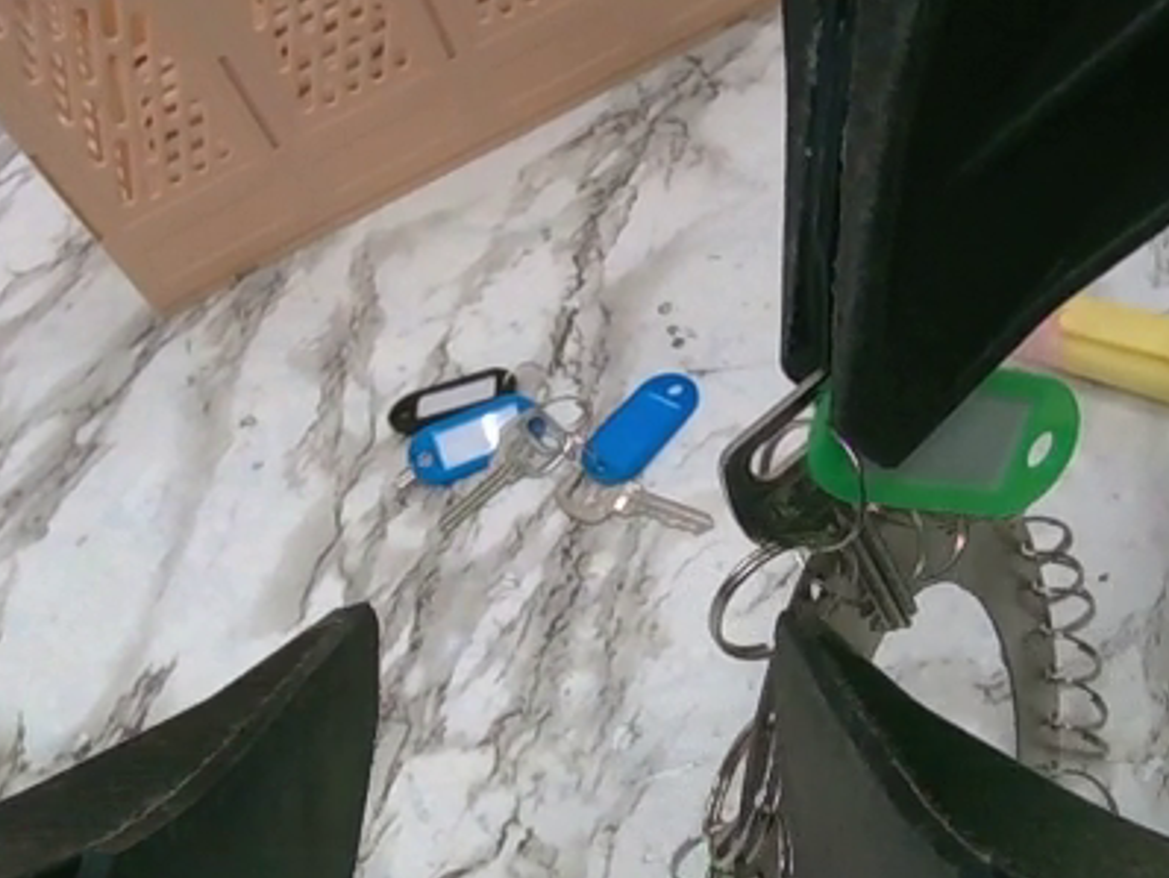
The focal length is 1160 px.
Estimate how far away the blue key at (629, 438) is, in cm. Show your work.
Actual size ≈ 4.8 cm
Edge pixels: (591, 477), (689, 379)
Size in the image = √((689 − 591)² + (477 − 379)²) = 139 px
Depth = focal length × actual size ÷ size in the image = 1160 × 4.8 ÷ 139 = 40.1 cm
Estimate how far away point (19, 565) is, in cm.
43.1
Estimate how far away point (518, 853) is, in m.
0.31
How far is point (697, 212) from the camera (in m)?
0.44
